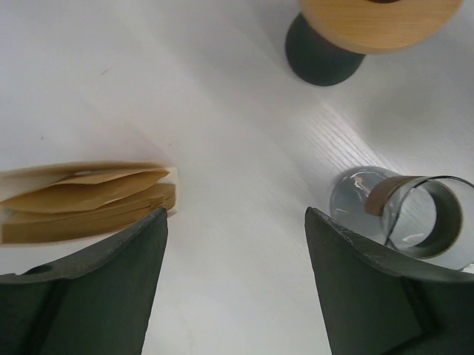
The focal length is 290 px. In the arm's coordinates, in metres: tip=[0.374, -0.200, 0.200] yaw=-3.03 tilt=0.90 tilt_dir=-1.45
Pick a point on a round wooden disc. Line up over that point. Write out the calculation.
Round wooden disc: pixel (361, 26)
Spot straight below the gripper: (240, 198)
Offset right in the picture: about 0.085 m
Offset up in the picture: about 0.123 m
Picture right, in the arm's axes = (cos(yaw), sin(yaw)) = (cos(-3.03), sin(-3.03)) = (-0.994, -0.111)
Picture up, in the arm's axes = (-sin(yaw), cos(yaw)) = (0.111, -0.994)
Move = offset right * picture right + offset up * picture up = 0.085 * (-0.994, -0.111) + 0.123 * (0.111, -0.994) = (-0.071, -0.132) m
Target = tip + move = (0.374, -0.200) + (-0.071, -0.132) = (0.303, -0.332) m
Distance to move = sqrt((-0.071)^2 + (-0.132)^2) = 0.150 m
Lined up before moving (within 0.02 m)? 0.150 >= 0.02, so no
